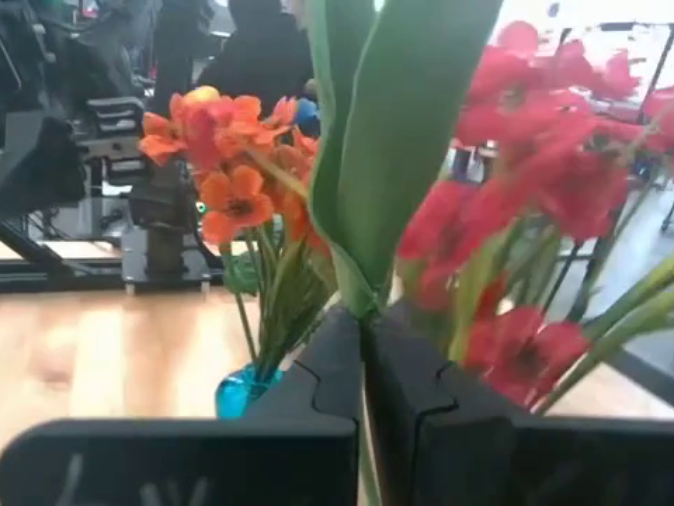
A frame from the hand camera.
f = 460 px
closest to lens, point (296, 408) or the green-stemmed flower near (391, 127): Point (296, 408)
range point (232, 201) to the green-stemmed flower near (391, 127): 13 centimeters
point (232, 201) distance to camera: 21 centimeters
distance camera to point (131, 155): 30 centimeters
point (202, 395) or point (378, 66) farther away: Point (202, 395)
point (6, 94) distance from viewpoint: 27 centimeters
